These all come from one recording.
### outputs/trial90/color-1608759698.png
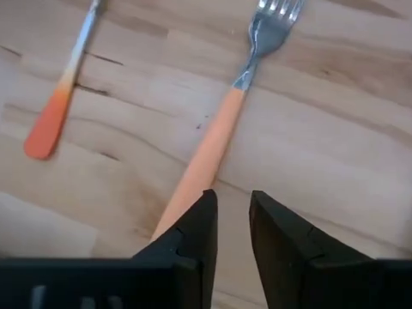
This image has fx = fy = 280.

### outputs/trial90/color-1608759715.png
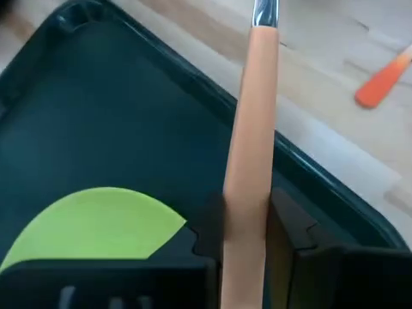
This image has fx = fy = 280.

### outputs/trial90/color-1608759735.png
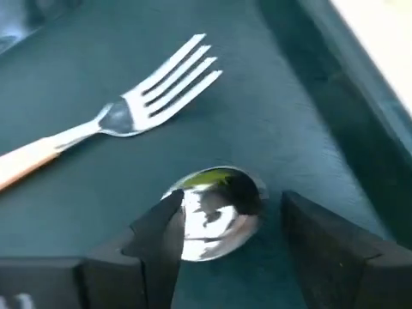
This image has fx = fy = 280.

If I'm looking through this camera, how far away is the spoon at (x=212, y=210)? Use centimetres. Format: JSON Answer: {"value_cm": 11.2}
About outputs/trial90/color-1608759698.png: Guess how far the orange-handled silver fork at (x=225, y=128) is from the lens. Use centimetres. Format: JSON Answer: {"value_cm": 16.3}
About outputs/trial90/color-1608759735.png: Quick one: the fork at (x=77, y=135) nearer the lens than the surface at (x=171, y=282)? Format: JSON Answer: {"value": false}
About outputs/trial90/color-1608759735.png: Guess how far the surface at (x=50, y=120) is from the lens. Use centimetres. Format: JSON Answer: {"value_cm": 14.7}
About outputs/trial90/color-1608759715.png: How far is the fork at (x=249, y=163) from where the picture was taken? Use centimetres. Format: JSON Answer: {"value_cm": 10.3}
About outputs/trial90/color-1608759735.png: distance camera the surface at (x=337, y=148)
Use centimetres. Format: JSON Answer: {"value_cm": 11.1}
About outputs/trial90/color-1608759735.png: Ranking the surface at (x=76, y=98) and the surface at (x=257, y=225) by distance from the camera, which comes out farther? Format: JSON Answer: {"value": "surface at (x=76, y=98)"}
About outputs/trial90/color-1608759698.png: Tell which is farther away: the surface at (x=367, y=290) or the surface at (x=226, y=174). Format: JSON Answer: {"value": "surface at (x=226, y=174)"}
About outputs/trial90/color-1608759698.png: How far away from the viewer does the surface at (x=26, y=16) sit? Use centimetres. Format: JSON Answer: {"value_cm": 17.9}
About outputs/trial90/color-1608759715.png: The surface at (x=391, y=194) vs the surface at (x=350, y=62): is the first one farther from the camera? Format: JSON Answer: {"value": false}
